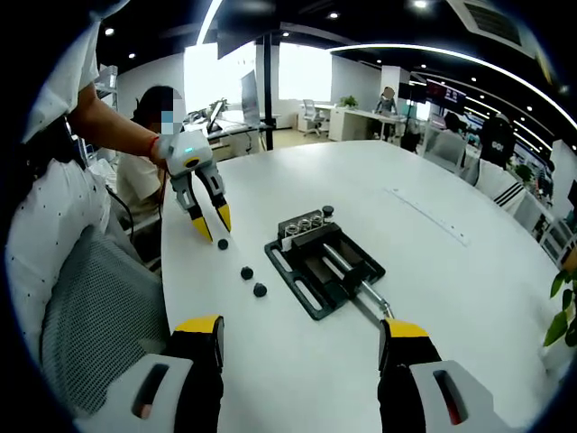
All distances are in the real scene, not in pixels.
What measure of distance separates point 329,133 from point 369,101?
2427 mm

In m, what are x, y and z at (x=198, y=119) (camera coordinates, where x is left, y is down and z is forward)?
(1.577, -1.751, 2.380)

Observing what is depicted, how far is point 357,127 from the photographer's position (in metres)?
3.510

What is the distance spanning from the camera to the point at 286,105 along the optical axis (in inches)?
160.18

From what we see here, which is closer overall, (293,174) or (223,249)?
(223,249)

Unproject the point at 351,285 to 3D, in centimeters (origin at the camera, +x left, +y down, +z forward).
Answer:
(-6.7, 7.0, 22.6)

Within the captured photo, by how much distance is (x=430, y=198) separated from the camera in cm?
49.1

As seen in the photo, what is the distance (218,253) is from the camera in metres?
0.304

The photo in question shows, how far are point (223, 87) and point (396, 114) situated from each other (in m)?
3.817

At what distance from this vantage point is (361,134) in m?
3.665

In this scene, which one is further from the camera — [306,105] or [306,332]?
[306,105]

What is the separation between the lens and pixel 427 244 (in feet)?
1.078

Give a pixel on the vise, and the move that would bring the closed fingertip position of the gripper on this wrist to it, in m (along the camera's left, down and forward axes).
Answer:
(325, 258), offset (-0.035, -0.020, 0.143)

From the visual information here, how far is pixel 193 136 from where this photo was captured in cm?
22.9

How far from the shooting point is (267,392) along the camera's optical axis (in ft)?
0.484

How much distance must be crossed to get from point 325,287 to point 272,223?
18.1 centimetres

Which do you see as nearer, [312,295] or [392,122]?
[312,295]

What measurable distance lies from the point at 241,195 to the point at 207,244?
178 millimetres
